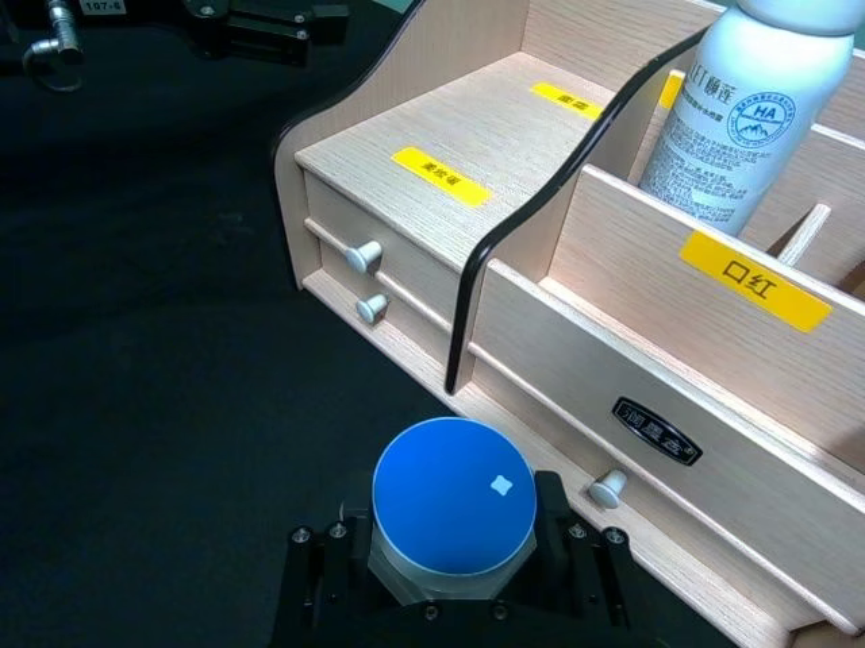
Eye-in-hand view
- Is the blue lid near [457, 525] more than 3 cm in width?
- yes
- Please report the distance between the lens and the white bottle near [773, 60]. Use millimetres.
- 156 mm
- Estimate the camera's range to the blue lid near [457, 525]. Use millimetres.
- 147 mm
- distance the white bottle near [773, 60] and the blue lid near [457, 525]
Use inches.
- 6.5 in
